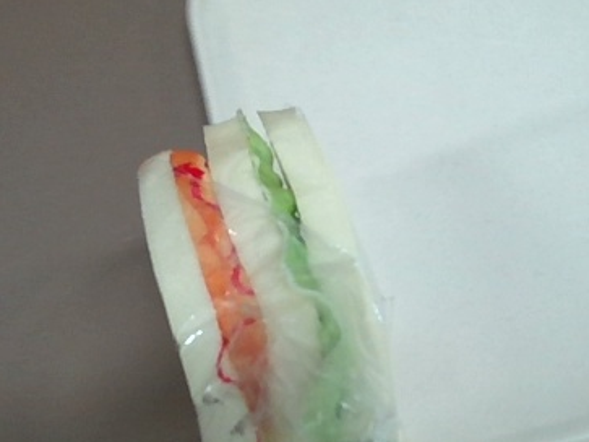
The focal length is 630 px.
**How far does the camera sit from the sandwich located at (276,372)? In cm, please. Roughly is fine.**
Roughly 11 cm.

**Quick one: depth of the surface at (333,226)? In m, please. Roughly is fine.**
About 0.13 m from the camera.

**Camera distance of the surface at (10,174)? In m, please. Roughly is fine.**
The camera is 0.30 m from the surface at (10,174).

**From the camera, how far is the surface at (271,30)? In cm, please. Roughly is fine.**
30 cm, roughly.

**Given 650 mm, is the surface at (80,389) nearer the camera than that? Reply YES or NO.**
YES

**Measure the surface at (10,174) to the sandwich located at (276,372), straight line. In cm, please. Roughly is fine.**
Just about 23 cm.

